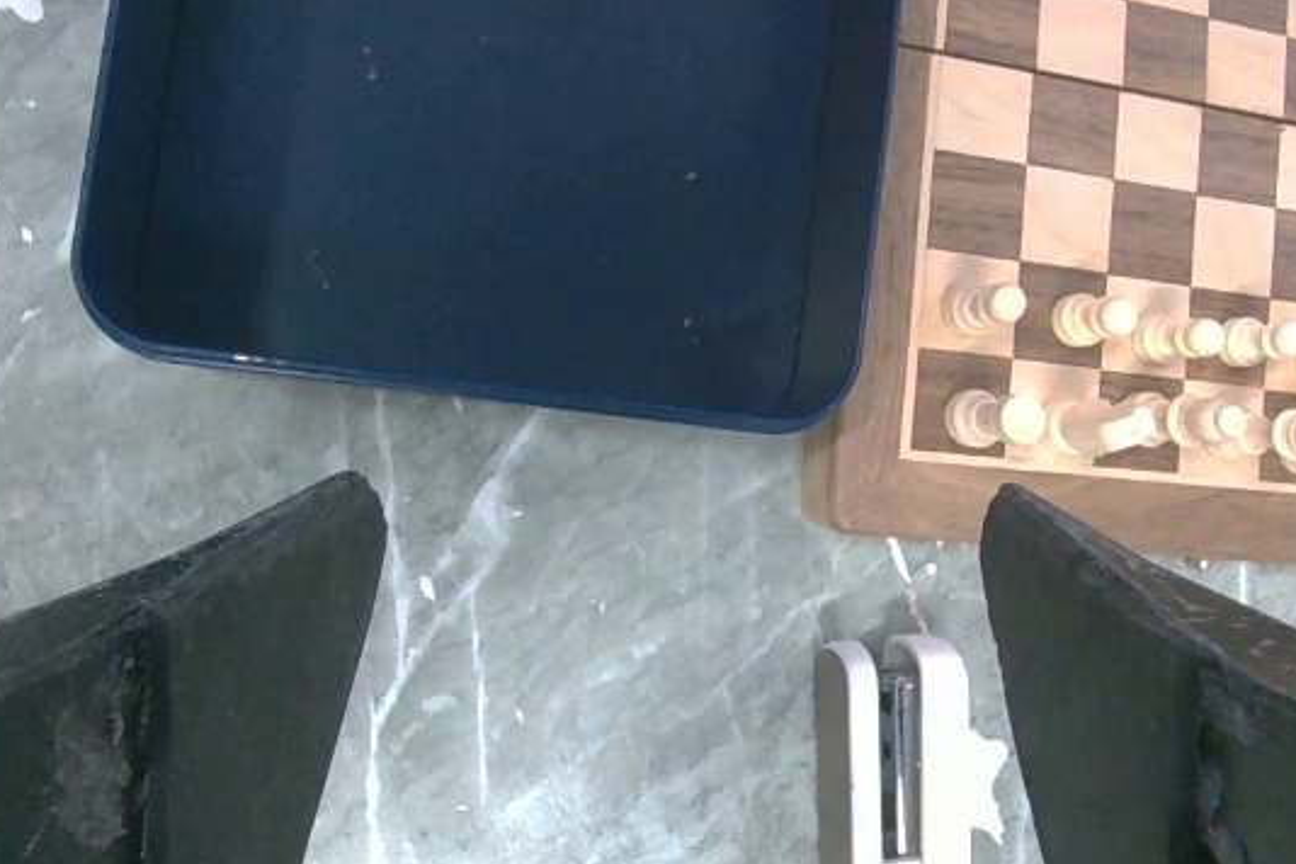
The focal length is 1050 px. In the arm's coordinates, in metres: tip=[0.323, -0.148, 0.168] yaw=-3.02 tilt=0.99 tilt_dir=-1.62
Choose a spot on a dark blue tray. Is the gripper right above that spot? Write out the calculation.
Dark blue tray: at (491, 100)
Where the gripper would land: (560, 473)
Gap right in the picture ~ -0.024 m
Gap up in the picture ~ 0.107 m
Picture right, in the arm's axes = (cos(yaw), sin(yaw)) = (cos(-3.02), sin(-3.02)) = (-0.993, -0.121)
Picture up, in the arm's axes = (-sin(yaw), cos(yaw)) = (0.121, -0.993)
Move = gap right * picture right + gap up * picture up = -0.024 * (-0.993, -0.121) + 0.107 * (0.121, -0.993) = (0.037, -0.103) m
Target = tip + move = (0.323, -0.148) + (0.037, -0.103) = (0.360, -0.251) m
Distance to move = sqrt(0.037**2 + (-0.103)**2) = 0.109 m
Lined up (within 0.02 m)? 0.109 >= 0.02, so no
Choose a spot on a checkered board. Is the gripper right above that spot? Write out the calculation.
Checkered board: at (1204, 13)
Where the gripper would land: (560, 473)
Gap right in the picture ~ 0.199 m
Gap up in the picture ~ 0.150 m
Picture right, in the arm's axes = (cos(yaw), sin(yaw)) = (cos(-3.02), sin(-3.02)) = (-0.993, -0.121)
Picture up, in the arm's axes = (-sin(yaw), cos(yaw)) = (0.121, -0.993)
Move = gap right * picture right + gap up * picture up = 0.199 * (-0.993, -0.121) + 0.150 * (0.121, -0.993) = (-0.179, -0.173) m
Target = tip + move = (0.323, -0.148) + (-0.179, -0.173) = (0.144, -0.321) m
Distance to move = sqrt((-0.179)**2 + (-0.173)**2) = 0.249 m
Lined up (within 0.02 m)? 0.249 >= 0.02, so no
